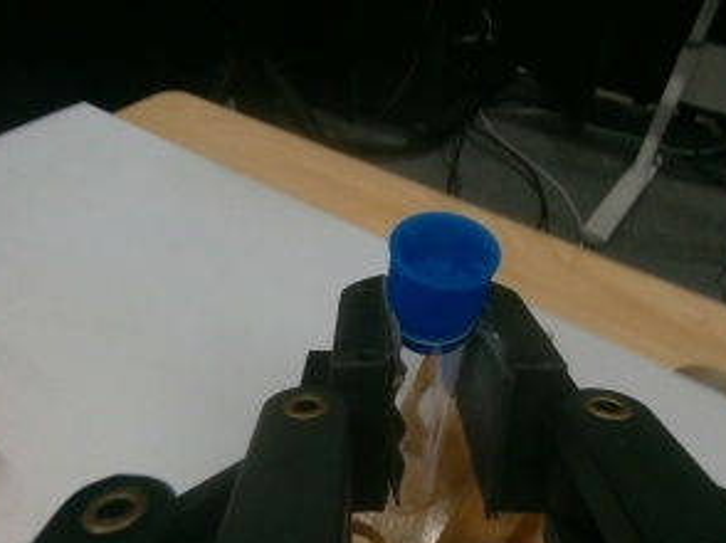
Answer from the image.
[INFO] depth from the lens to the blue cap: 0.083 m.
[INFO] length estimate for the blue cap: 0.022 m.
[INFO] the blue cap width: 0.015 m.
